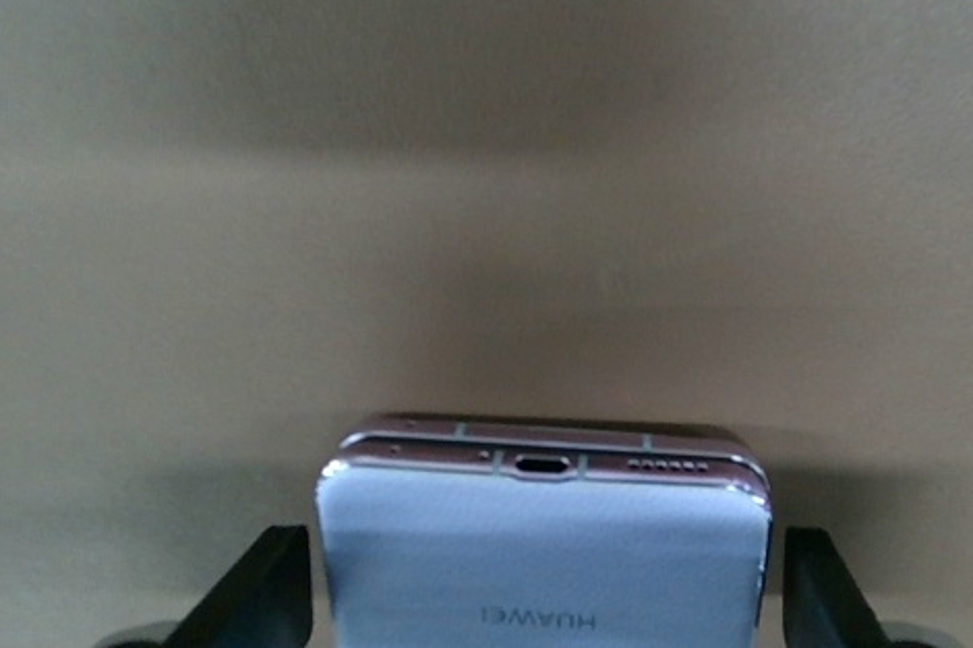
Q: Estimate the distance between the fingertips and the white-lavender phone. Give it in cm.
A: 3.4 cm
